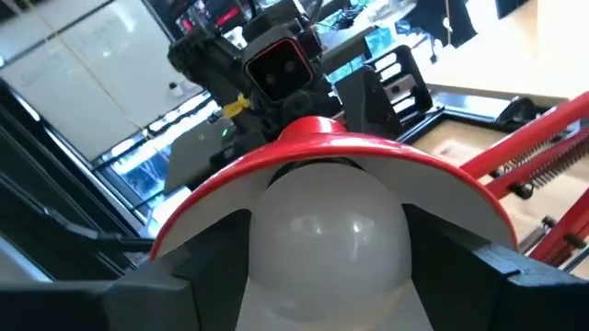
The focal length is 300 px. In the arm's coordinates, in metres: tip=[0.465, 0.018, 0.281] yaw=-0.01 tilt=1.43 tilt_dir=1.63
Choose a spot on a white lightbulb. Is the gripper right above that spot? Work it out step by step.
White lightbulb: pixel (331, 230)
Spot straight below the gripper: (327, 217)
Gap right in the image ~ 0.005 m
Gap up in the image ~ -0.022 m
Image right, in the arm's axes = (cos(yaw), sin(yaw)) = (cos(-0.01), sin(-0.01)) = (1.000, -0.010)
Image up, in the arm's axes = (-sin(yaw), cos(yaw)) = (0.010, 1.000)
Move = gap right * image right + gap up * image up = 0.005 * (1.000, -0.010) + (-0.022) * (0.010, 1.000) = (0.005, -0.022) m
Goal = tip + move = (0.465, 0.018) + (0.005, -0.022) = (0.470, -0.004) m
Length of the move = sqrt(0.005**2 + (-0.022)**2) = 0.023 m
Lined up (within 0.02 m)? 0.023 >= 0.02, so no
